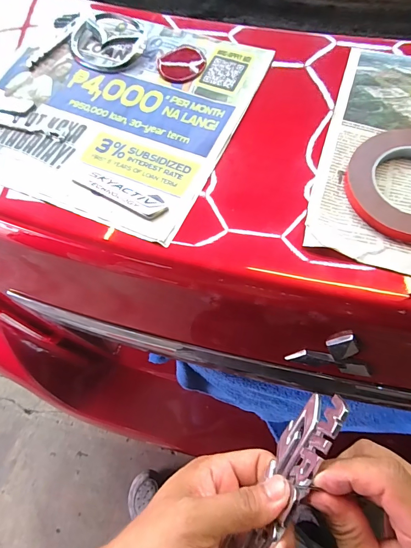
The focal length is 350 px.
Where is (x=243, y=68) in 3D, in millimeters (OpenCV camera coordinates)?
(45, -244, 418)

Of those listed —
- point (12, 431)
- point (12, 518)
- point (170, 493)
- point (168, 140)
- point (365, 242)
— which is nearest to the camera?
point (170, 493)

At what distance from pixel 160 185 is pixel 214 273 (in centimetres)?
11.4

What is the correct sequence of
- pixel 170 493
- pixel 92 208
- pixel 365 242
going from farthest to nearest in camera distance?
pixel 92 208 → pixel 365 242 → pixel 170 493

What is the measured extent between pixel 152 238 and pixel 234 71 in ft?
0.789

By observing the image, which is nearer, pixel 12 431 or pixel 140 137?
pixel 140 137

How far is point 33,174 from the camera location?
1.254ft

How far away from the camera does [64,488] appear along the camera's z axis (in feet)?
4.011

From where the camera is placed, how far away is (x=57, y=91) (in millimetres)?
434

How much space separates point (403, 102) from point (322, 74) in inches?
3.67

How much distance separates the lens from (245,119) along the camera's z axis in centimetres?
38.9

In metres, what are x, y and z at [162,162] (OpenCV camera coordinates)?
(-0.046, -0.118, 0.373)

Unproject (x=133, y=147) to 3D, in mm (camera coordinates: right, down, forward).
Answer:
(-79, -139, 387)

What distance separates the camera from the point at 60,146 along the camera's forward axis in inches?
15.63

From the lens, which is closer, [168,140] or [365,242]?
[365,242]

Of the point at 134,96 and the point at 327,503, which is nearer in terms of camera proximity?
the point at 327,503

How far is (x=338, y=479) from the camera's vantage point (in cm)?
20.5

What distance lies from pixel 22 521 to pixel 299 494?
1.367 metres

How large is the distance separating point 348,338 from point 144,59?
0.408 m

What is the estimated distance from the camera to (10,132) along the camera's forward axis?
16.15 inches

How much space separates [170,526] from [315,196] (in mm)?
289

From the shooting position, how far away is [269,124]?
38.4 centimetres

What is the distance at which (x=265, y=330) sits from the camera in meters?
0.855
